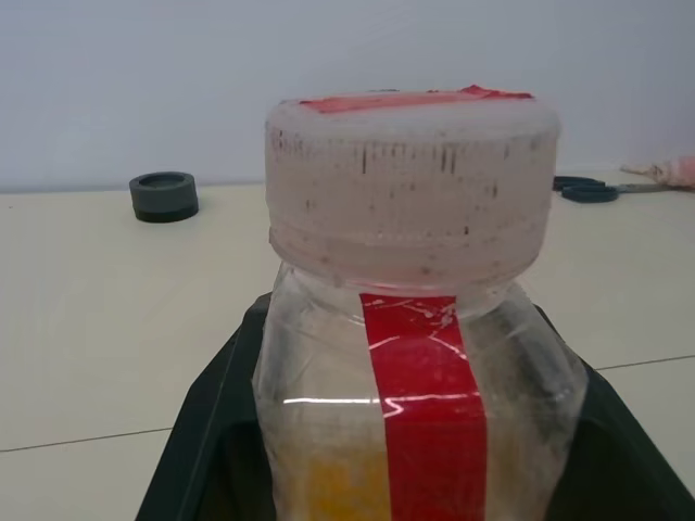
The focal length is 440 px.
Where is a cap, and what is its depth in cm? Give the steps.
Position in the image: (165, 198)
Edge pixels: (133, 202), (196, 191)
Span in the image = √((196 - 133)² + (202 - 191)²) = 64 px
Real span ≈ 6.0 cm
Distance from the camera = focal length × real span / span in the image = 440 × 6.0 / 64 = 41.2 cm
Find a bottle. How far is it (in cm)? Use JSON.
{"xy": [418, 391], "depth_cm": 5.9}
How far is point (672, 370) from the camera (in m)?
0.254
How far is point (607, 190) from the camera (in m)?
0.557
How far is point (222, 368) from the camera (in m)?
0.071
